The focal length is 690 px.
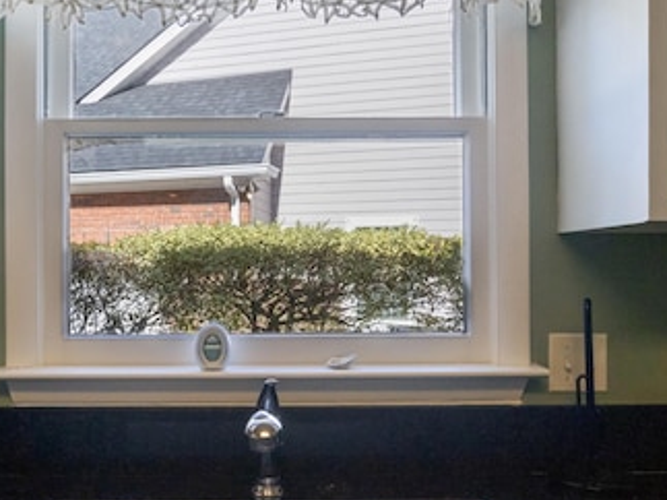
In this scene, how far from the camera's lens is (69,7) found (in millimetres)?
1306

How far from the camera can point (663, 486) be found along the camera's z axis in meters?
1.38

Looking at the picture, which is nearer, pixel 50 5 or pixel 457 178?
pixel 50 5

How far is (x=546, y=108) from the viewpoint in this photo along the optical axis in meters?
1.53

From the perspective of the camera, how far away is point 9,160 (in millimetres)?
1347

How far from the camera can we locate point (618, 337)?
1503 millimetres

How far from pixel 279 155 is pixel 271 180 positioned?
0.06 m

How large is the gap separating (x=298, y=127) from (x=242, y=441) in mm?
667

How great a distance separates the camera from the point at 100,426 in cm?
131

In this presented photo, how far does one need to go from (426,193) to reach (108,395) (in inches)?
31.5

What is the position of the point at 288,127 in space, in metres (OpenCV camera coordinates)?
(-0.10, -0.26, 1.49)

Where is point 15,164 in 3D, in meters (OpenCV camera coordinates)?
(-0.65, -0.18, 1.35)

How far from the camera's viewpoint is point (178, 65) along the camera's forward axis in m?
1.50

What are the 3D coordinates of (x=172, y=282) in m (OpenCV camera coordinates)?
(-0.35, 0.07, 1.45)

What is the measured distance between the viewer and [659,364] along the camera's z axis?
151 centimetres

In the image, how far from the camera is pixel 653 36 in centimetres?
120

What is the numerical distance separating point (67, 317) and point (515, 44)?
43.0 inches

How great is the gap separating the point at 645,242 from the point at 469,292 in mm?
356

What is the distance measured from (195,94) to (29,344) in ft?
2.09
